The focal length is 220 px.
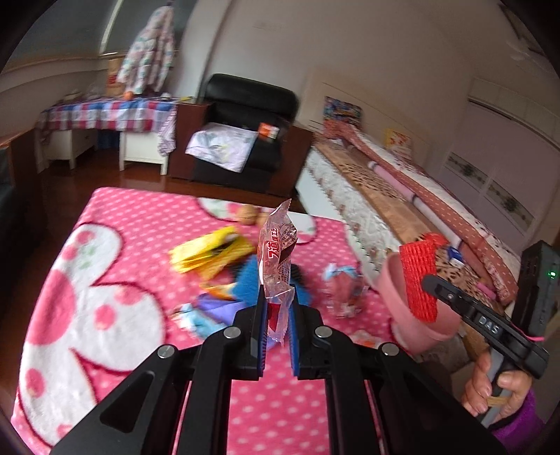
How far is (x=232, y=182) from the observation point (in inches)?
55.54

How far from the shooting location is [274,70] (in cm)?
152.4

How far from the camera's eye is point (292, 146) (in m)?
1.341

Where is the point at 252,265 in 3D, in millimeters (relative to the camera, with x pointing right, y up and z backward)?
(-29, -31, -235)

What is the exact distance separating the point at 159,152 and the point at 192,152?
9.81 inches

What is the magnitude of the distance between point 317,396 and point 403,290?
1.274 feet

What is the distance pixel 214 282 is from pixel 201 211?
5.90 inches

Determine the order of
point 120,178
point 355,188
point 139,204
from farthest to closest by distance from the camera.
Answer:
point 120,178 > point 355,188 > point 139,204

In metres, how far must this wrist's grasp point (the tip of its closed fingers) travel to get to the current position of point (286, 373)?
0.131

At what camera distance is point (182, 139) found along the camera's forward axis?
1.169m

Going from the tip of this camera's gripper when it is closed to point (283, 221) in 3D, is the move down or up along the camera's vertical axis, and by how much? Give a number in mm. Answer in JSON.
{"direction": "up", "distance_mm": 45}

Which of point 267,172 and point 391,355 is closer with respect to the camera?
point 391,355

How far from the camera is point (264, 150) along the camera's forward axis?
1.331 metres

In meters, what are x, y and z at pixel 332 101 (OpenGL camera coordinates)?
(0.483, 1.225, -1.618)

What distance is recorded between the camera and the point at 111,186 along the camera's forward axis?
109.2cm

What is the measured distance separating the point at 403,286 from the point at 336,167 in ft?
2.621

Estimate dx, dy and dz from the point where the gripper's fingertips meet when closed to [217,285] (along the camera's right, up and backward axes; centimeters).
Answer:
(-7.4, -2.3, -12.0)

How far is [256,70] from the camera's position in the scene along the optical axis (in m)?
1.499

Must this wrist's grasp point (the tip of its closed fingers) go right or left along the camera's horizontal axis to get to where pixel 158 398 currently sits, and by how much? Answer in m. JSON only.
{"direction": "left", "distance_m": 0.034}

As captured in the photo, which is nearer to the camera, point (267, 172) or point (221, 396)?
point (221, 396)

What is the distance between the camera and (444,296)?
0.534 ft

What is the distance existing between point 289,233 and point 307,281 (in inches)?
8.14

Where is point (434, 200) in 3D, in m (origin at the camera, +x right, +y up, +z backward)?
(0.666, 0.161, -0.740)

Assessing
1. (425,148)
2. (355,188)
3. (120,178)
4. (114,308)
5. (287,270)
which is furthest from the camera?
(425,148)

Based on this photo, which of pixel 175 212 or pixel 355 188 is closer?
pixel 175 212

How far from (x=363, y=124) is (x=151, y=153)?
192.0 cm

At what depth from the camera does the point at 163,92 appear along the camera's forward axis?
52.75 inches
